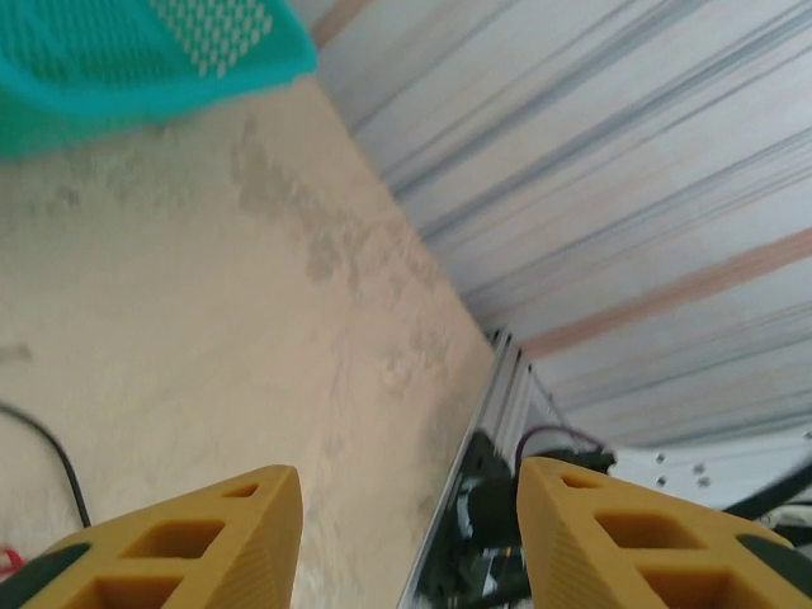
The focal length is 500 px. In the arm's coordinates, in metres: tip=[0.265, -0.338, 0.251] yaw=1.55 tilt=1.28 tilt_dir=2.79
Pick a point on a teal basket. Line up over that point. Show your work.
Teal basket: pixel (91, 69)
Where the gripper would land: (4, 600)
Offset right in the image ≈ -0.096 m, after correcting for the viewing angle (in raw pixels, the point is right of the landing spot)
Offset up in the image ≈ 0.317 m
Image right, in the arm's axes = (cos(yaw), sin(yaw)) = (cos(1.55), sin(1.55)) = (0.021, 1.000)
Image up, in the arm's axes = (-sin(yaw), cos(yaw)) = (-1.000, 0.021)
Move = offset right × image right + offset up × image up = -0.096 × (0.021, 1.000) + 0.317 × (-1.000, 0.021) = (-0.319, -0.089) m
Goal = tip + move = (0.265, -0.338) + (-0.319, -0.089) = (-0.054, -0.427) m
Distance to move = √((-0.319)² + (-0.089)²) = 0.331 m
Lined up to begin with (within 0.02 m)? 0.331 ≥ 0.02, so no
